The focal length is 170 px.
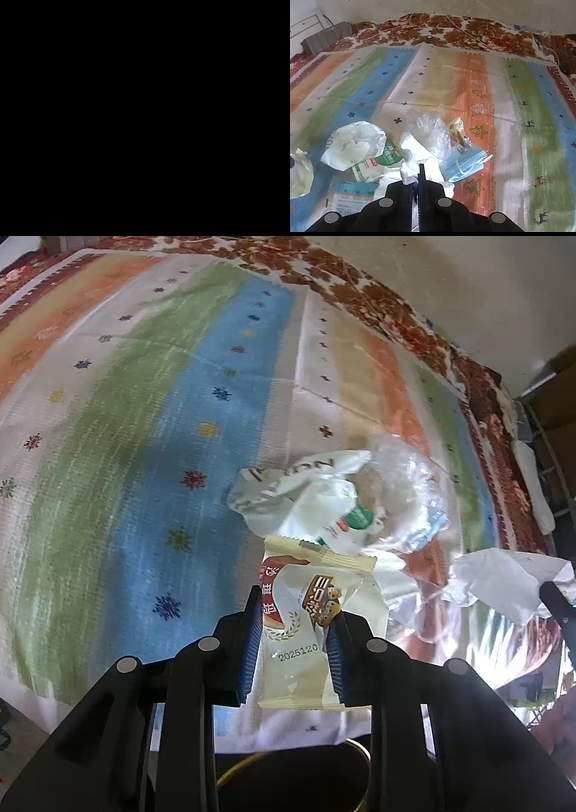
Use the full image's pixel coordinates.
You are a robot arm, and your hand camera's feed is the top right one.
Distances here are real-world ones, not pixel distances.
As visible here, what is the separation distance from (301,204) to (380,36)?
934mm

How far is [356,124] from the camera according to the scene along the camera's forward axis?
0.282m

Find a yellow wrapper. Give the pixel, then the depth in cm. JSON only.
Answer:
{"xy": [456, 129], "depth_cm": 34.7}

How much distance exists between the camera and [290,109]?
48.5 cm

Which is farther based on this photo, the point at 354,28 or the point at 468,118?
the point at 354,28

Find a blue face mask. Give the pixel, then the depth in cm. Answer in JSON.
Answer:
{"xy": [467, 164], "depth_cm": 30.1}

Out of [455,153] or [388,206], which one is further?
[455,153]

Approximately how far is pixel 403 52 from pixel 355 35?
0.513 metres

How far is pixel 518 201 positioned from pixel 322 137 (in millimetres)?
474

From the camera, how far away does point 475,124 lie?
0.401 metres

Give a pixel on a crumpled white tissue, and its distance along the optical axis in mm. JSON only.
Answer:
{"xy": [415, 150], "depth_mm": 122}

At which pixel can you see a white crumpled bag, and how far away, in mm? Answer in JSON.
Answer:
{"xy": [355, 144], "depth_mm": 291}

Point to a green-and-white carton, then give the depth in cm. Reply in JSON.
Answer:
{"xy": [380, 164], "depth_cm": 29.9}

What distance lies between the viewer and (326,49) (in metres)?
0.918

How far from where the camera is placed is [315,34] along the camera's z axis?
96.4 cm

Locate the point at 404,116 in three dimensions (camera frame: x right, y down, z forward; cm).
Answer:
(-6.9, 0.1, 42.4)

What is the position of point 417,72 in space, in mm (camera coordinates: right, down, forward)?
(-51, -149, 584)

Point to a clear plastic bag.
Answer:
(432, 128)

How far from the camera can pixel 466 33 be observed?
859 millimetres

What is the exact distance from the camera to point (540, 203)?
25.1 centimetres

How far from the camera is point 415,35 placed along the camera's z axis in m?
0.884

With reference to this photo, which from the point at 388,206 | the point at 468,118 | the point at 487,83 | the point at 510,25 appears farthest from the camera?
the point at 510,25

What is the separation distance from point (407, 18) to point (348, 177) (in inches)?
41.59
